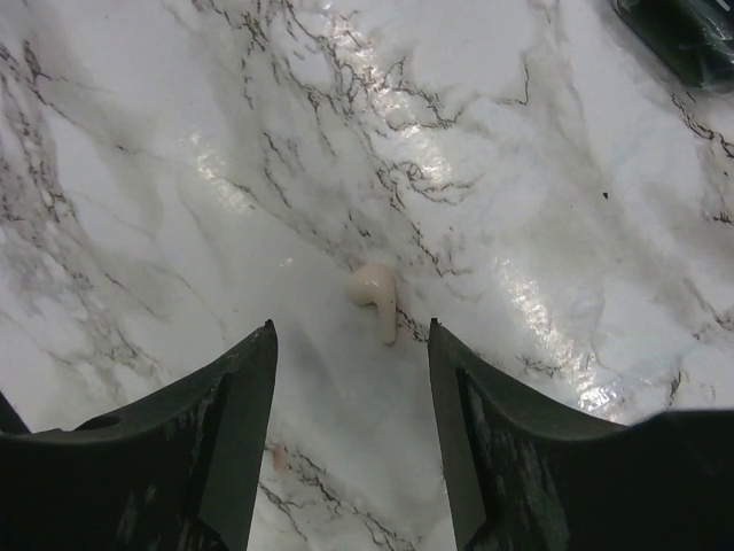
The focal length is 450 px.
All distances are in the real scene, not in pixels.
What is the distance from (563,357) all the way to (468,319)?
40mm

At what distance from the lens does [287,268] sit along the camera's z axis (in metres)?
0.179

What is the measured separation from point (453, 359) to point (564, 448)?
0.212ft

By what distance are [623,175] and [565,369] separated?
7.5 cm

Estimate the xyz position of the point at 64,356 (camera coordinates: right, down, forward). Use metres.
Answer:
(-0.132, 0.034, 0.193)

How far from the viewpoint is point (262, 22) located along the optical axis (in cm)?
16.8

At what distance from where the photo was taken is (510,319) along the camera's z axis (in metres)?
0.174

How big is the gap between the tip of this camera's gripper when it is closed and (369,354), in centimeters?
3.4

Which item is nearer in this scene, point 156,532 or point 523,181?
point 156,532

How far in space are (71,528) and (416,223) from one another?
140 mm

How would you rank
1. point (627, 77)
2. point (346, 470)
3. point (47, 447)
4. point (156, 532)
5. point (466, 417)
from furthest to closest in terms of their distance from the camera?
point (346, 470)
point (627, 77)
point (466, 417)
point (156, 532)
point (47, 447)

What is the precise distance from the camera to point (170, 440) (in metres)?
0.071

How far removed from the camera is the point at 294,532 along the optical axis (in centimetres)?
19.4

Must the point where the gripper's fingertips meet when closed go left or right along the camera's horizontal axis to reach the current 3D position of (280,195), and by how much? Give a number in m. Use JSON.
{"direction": "left", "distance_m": 0.029}

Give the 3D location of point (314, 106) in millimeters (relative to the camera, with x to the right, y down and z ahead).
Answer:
(-21, -65, 170)

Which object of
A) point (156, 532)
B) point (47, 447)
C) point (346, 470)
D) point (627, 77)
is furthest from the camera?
point (346, 470)

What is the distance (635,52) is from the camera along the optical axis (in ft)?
0.516

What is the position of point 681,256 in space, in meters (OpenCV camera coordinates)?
(0.115, -0.008, 0.165)

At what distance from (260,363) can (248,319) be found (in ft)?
0.197

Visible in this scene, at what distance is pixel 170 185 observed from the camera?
0.588 ft

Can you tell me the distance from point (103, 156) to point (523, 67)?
0.546 feet

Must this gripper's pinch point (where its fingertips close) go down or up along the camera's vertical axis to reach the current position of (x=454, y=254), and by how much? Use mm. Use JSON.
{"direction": "up", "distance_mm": 29}

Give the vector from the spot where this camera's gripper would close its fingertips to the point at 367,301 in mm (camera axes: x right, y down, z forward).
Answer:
(5, -11, 24)

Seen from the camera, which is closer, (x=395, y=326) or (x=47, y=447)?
(x=47, y=447)

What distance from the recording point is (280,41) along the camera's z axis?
168 millimetres

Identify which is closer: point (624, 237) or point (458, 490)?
point (458, 490)

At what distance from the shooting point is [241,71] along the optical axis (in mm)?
171
